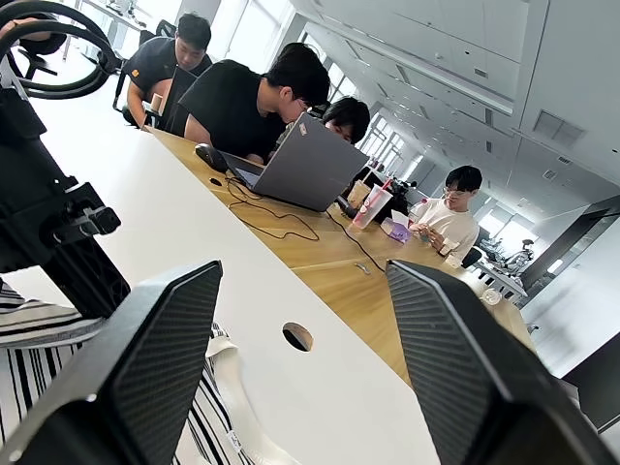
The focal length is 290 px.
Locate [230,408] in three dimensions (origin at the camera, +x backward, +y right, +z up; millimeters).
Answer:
(-253, -67, -136)

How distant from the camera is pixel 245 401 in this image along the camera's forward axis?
10.41 inches

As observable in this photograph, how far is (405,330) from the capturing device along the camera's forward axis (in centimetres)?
9.1

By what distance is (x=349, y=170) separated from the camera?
2.922 feet

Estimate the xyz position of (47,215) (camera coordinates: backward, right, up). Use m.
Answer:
(-0.158, -0.140, 0.019)

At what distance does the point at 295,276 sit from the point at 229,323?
0.192m

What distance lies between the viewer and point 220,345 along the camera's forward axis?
291 mm

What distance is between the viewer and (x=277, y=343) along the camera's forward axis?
0.359 meters

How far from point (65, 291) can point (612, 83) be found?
356.1 cm

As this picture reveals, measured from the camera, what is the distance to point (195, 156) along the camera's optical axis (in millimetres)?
763

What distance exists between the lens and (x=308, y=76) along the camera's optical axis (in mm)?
901

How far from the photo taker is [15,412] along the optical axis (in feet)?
0.582

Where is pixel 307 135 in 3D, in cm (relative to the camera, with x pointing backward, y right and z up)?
(-70.1, -0.1, 27.5)

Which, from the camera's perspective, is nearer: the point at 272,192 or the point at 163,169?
the point at 163,169

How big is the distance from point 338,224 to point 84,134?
2.216ft

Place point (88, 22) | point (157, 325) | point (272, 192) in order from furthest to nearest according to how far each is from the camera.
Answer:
point (272, 192) > point (88, 22) > point (157, 325)

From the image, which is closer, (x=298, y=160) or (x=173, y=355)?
(x=173, y=355)

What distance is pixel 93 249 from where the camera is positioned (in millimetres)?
187

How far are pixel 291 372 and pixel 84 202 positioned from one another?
0.838 feet

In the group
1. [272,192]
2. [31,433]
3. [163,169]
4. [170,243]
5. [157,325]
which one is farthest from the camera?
[272,192]

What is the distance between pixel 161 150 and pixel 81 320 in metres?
0.562

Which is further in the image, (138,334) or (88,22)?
(88,22)

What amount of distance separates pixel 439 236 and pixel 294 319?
1.502 m
